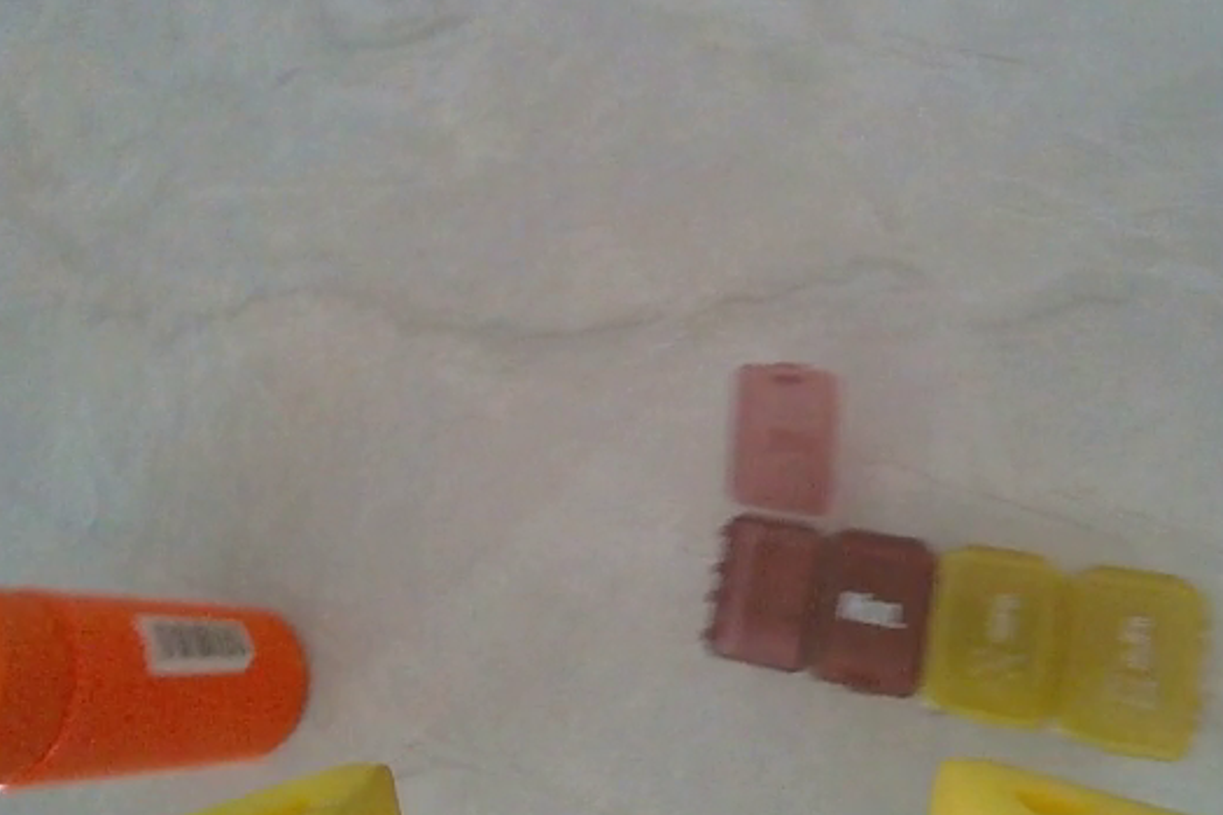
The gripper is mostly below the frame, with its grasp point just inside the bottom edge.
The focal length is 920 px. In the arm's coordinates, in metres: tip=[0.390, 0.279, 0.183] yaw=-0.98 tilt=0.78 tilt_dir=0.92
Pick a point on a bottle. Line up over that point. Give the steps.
Bottle: pixel (36, 685)
Going straight down, the gripper lands at: (851, 750)
Offset right in the image ≈ -0.182 m
Offset up in the image ≈ 0.019 m
Image right, in the arm's axes = (cos(yaw), sin(yaw)) = (cos(-0.98), sin(-0.98)) = (0.557, -0.830)
Image up, in the arm's axes = (-sin(yaw), cos(yaw)) = (0.830, 0.557)
Move = offset right * image right + offset up * image up = -0.182 * (0.557, -0.830) + 0.019 * (0.830, 0.557) = (-0.086, 0.162) m
New position = tip + move = (0.390, 0.279) + (-0.086, 0.162) = (0.304, 0.441) m
Length of the move = sqrt((-0.086)^2 + 0.162^2) = 0.183 m
Lined up already (within 0.02 m)? 0.183 >= 0.02, so no
